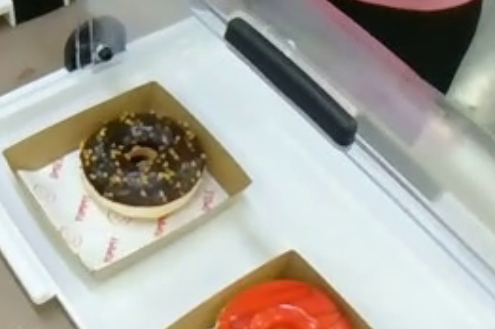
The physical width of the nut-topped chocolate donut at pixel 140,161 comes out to 9.2cm.
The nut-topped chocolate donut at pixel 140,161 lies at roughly 50.8cm from the camera.
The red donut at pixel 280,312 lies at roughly 43.2cm from the camera.
